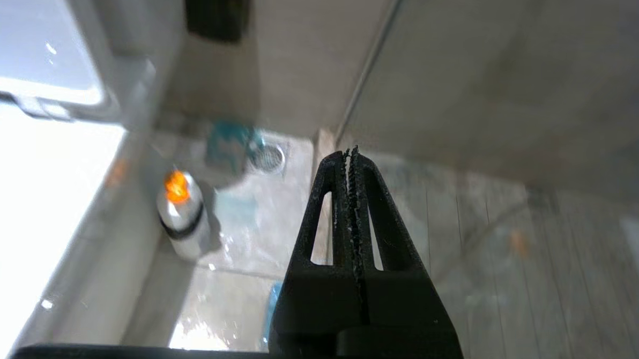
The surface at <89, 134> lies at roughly 0.345 m from the camera.
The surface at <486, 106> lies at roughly 0.730 m from the camera.
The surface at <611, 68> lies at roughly 0.630 m from the camera.
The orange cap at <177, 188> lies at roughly 0.490 m from the camera.
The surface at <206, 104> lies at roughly 0.818 m from the camera.
